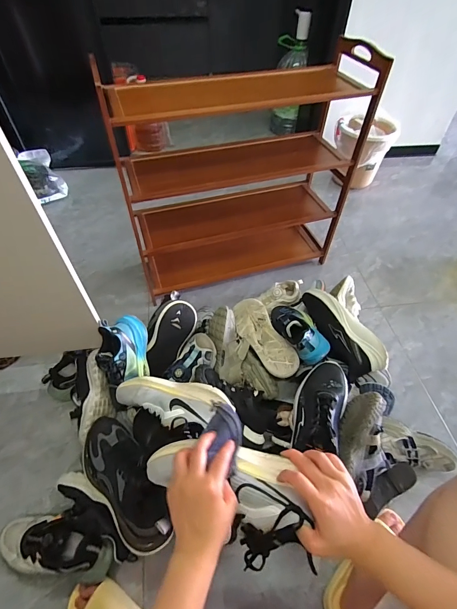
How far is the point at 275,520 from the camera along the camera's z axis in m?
0.405

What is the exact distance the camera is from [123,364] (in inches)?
30.44

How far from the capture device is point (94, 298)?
1.085 meters

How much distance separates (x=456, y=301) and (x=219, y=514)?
117.4 centimetres

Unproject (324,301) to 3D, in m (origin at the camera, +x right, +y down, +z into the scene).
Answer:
(0.263, -0.008, 0.874)

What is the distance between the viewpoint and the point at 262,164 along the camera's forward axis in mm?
1032

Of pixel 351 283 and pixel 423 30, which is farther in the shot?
pixel 423 30

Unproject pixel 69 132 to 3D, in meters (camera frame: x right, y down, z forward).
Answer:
(-0.876, -0.947, 1.753)

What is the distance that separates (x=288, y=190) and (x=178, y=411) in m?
0.855

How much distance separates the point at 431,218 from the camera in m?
1.430

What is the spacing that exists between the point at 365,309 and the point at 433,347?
0.762ft

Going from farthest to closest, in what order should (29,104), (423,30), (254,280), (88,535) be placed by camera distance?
(29,104) > (423,30) > (254,280) > (88,535)

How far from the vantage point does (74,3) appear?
1473 mm

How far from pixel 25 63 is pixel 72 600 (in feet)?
8.821

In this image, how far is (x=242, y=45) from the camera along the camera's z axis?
2256 mm

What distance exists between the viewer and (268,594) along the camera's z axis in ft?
2.120

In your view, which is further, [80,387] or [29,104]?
[29,104]

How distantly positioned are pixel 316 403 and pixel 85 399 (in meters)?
0.554

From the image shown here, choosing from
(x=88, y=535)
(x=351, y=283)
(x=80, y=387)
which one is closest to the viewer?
(x=88, y=535)

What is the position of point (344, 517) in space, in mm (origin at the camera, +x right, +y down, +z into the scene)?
(139, 255, 380)

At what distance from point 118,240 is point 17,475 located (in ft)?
2.891

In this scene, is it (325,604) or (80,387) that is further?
(80,387)

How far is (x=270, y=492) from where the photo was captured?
1.379 feet
